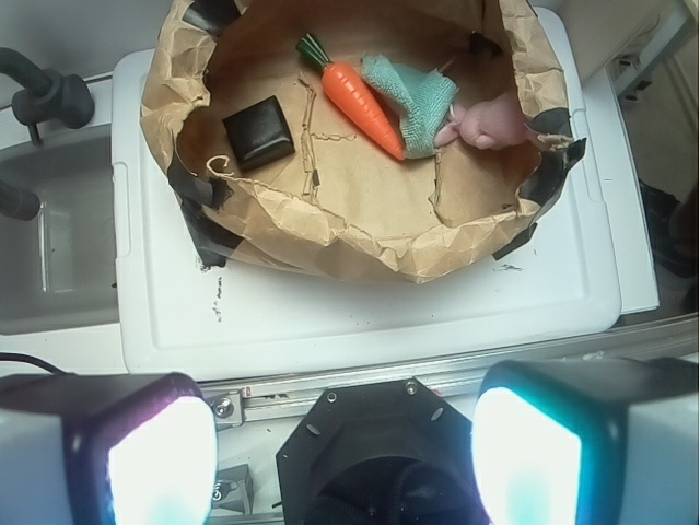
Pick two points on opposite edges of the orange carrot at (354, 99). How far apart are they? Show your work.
Real size ≈ 12.9 cm
Edge pixels: (303, 37), (403, 157)
Size in pixels = √((403 − 303)² + (157 − 37)²) = 156 px
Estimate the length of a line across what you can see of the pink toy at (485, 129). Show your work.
Real size ≈ 3.6 cm
Edge pixels: (482, 102), (488, 148)
Size in pixels = √((488 − 482)² + (148 − 102)²) = 46 px
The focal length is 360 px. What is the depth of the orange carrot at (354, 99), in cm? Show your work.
Distance = focal length × real size ÷ size in pixels = 360 × 12.9 ÷ 156 = 29.8 cm
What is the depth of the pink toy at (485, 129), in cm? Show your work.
Distance = focal length × real size ÷ size in pixels = 360 × 3.6 ÷ 46 = 28.2 cm
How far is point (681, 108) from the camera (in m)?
1.071
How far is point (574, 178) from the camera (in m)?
0.300
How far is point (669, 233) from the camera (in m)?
0.615
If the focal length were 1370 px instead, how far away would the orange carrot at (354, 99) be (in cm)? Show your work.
Distance = focal length × real size ÷ size in pixels = 1370 × 12.9 ÷ 156 = 113.3 cm
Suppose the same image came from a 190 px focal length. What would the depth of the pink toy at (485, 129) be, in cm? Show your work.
Distance = focal length × real size ÷ size in pixels = 190 × 3.6 ÷ 46 = 14.9 cm
